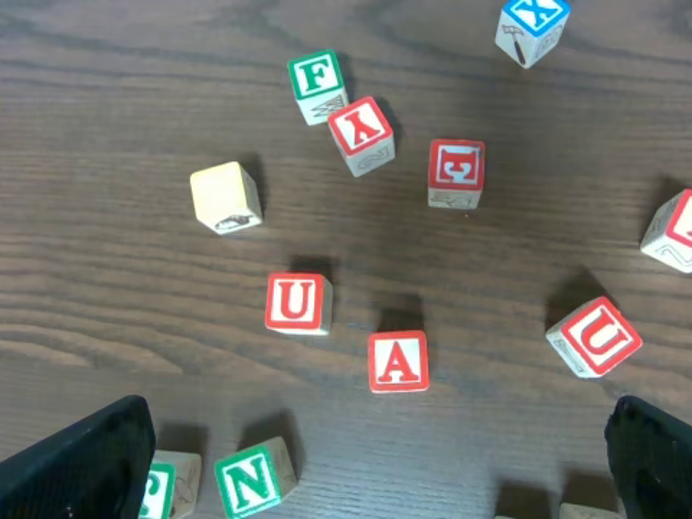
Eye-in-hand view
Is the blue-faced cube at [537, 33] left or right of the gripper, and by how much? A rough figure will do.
Approximately 10cm right.

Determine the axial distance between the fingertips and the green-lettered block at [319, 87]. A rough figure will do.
23cm or so.

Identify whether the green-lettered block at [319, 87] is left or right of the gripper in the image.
Going by the photo, left.

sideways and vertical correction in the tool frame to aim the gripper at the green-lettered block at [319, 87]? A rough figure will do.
The gripper should go 3cm left and 4cm up.

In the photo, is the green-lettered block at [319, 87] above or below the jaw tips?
In the photo, the green-lettered block at [319, 87] is above the jaw tips.

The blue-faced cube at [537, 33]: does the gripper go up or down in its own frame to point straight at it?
It's up in the gripper's frame.

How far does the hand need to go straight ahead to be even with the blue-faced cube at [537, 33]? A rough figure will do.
24cm more.

